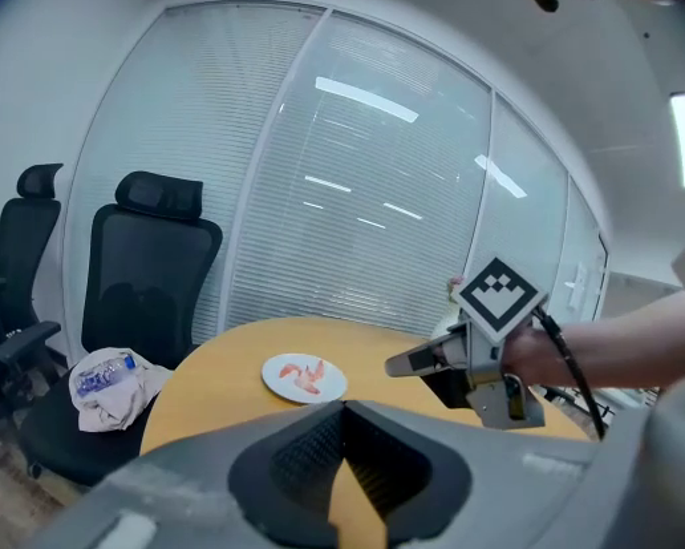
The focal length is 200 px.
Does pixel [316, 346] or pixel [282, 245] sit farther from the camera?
pixel [282, 245]
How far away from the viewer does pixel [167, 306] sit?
21.7 inches
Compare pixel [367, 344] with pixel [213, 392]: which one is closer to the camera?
pixel [213, 392]
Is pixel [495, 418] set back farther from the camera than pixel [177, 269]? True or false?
false
